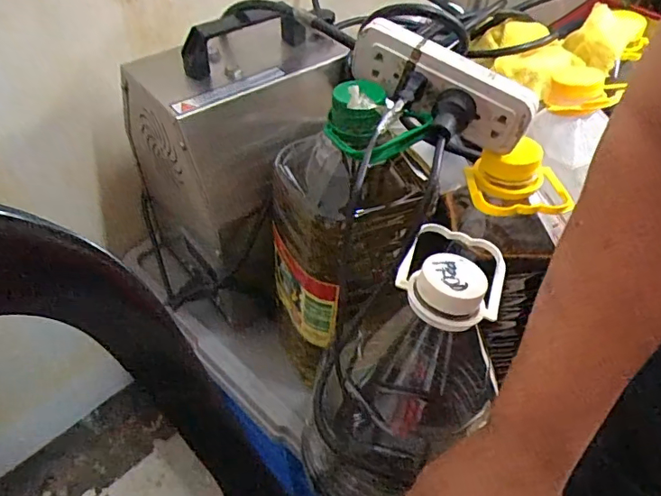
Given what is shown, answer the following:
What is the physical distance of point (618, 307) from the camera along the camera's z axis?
0.30m

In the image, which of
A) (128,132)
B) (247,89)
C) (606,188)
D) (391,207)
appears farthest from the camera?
(128,132)

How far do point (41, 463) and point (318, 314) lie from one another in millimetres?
638

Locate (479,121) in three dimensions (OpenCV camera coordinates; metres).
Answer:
(0.123, -0.105, 0.421)

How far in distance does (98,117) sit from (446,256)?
437mm

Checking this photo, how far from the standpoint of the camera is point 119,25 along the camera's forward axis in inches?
21.52

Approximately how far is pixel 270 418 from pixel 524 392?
1.055ft

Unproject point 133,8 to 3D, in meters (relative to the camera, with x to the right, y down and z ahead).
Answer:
(-0.214, -0.261, 0.554)

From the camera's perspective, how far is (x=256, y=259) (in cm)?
57.2

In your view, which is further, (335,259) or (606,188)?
(335,259)

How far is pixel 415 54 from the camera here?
1.337 ft

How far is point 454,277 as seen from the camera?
1.232ft

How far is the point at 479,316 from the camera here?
1.245 ft

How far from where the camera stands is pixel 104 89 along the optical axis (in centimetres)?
57.4

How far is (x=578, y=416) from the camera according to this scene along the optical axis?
32.2 cm

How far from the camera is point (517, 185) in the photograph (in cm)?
44.5

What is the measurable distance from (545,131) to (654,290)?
288 mm

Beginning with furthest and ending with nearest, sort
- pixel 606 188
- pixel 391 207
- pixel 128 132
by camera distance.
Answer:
pixel 128 132
pixel 391 207
pixel 606 188

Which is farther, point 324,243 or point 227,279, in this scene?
point 227,279

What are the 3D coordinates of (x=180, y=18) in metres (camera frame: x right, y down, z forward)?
(-0.177, -0.271, 0.601)

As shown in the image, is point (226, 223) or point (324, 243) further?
point (226, 223)

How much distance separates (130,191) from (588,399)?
0.56 metres

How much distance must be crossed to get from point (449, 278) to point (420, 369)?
82 mm
